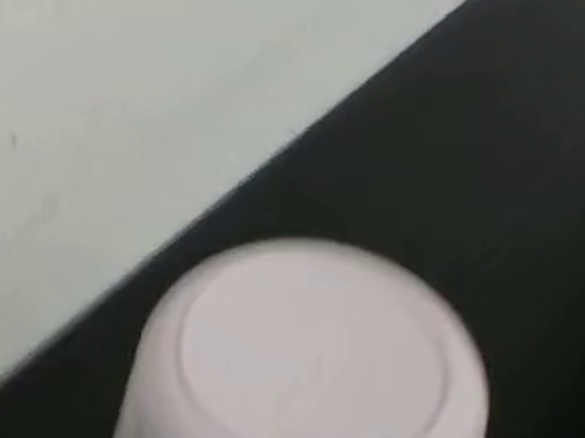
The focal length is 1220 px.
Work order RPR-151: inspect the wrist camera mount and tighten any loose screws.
Input: Which is the more distant of the pink cup at pixel column 299, row 414 and pixel column 579, row 87?
Output: Pixel column 579, row 87
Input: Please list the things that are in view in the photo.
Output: An upturned cup-like object, a black surface and a whitish surface
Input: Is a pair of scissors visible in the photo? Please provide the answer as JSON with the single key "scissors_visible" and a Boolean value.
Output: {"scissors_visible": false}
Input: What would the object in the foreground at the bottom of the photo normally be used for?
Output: It appears to be an upturned cup, which is normally used for holding drinks.
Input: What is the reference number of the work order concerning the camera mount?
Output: RPR-151
